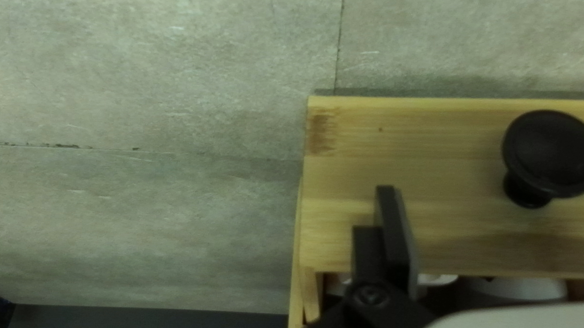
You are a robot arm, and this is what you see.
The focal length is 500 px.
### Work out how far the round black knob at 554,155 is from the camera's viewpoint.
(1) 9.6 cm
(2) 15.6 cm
2

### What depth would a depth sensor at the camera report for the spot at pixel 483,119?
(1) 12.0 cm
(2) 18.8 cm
2

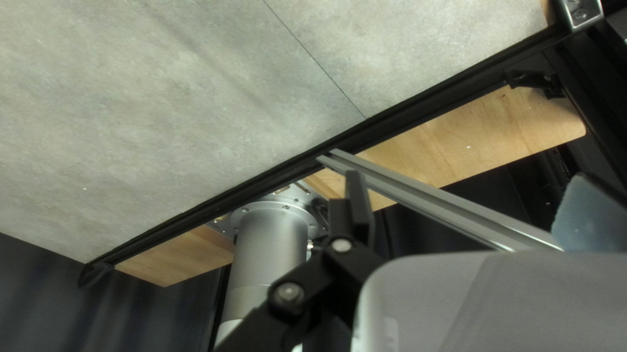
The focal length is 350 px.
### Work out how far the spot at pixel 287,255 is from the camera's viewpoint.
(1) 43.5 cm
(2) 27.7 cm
1

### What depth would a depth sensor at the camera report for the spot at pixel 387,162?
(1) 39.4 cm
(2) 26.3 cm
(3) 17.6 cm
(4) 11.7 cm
1

